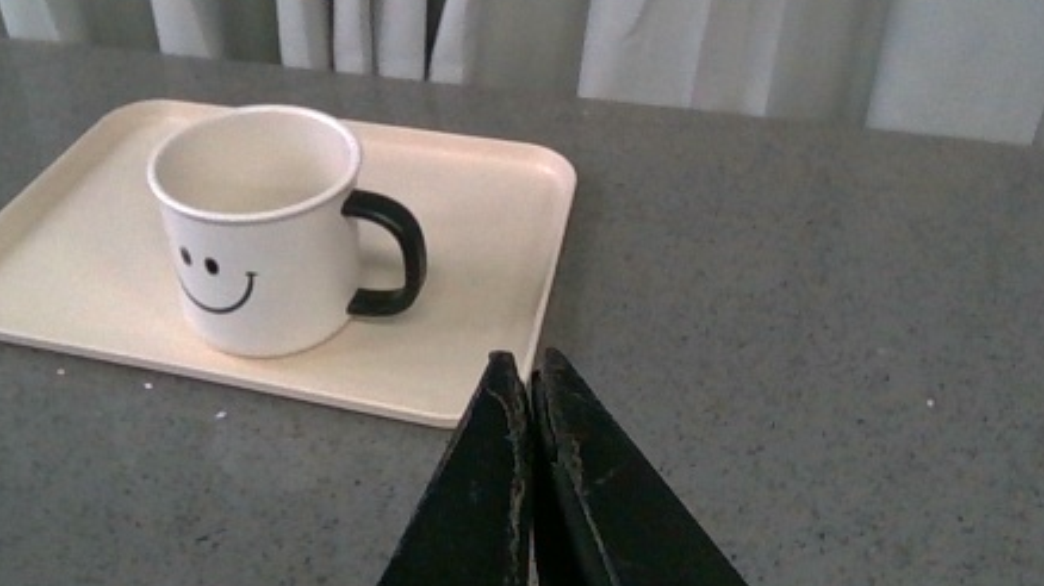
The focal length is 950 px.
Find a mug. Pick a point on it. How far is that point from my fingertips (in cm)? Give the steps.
Where the fingertips would meet: pixel (525, 378), depth ~ 10.0 cm
Mug: pixel (256, 296), depth ~ 41.1 cm
Ahead = object depth - fingertip depth = 41.1 - 10.0 = 31.1 cm
Right of the fingertips ~ -9.2 cm
Down from the fingertips ~ 3.4 cm
Straight-line distance = sqrt(ahead**2 + right**2 + down**2) = sqrt(31.1**2 + (-9.2)**2 + 3.4**2) = 32.6 cm
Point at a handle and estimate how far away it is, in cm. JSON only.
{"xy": [363, 203], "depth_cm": 41.1}
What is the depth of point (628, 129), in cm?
62.8
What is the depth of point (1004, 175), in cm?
57.7
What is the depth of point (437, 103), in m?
0.657
